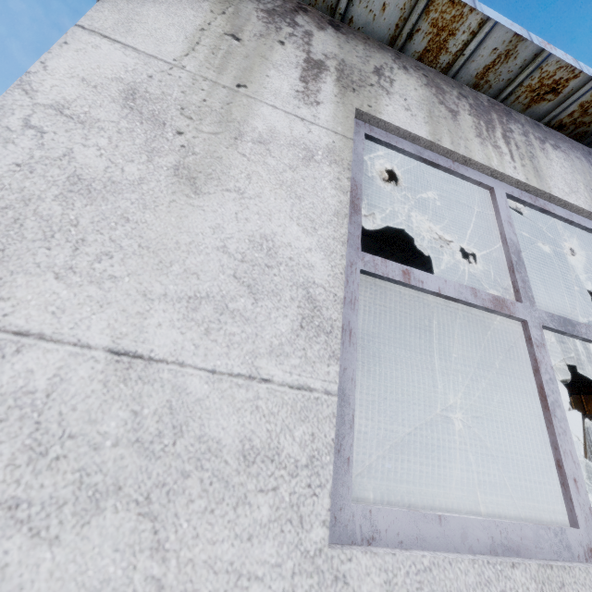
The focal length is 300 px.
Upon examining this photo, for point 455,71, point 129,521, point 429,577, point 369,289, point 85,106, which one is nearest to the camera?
point 129,521

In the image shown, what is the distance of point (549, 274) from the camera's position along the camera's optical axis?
4.77m

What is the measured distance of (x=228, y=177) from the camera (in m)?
1.26

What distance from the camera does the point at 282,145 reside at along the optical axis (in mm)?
1444

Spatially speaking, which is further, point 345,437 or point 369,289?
point 369,289

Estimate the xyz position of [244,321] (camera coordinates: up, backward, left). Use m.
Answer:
(-0.09, -1.02, 0.18)

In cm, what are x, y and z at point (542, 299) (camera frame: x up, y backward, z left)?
(-6, -518, -431)

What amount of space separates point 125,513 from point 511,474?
1925 centimetres

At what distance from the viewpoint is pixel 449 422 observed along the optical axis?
18.7 metres

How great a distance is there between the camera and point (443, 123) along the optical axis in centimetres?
206

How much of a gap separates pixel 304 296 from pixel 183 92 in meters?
1.13

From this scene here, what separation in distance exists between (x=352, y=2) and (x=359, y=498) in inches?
762

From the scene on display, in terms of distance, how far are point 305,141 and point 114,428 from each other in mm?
1451

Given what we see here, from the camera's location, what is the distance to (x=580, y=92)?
7.80 ft

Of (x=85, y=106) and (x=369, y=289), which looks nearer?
(x=85, y=106)

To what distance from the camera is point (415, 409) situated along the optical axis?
55.8ft

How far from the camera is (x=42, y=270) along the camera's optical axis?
883 millimetres

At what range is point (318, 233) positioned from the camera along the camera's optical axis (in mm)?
1286

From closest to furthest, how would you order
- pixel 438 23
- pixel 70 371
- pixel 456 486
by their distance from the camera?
1. pixel 70 371
2. pixel 438 23
3. pixel 456 486

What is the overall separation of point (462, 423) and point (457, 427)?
462 mm

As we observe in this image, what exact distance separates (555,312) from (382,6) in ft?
21.2

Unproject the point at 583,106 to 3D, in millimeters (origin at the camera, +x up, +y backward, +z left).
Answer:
(1578, -2469, -2395)

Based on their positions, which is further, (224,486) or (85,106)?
(85,106)
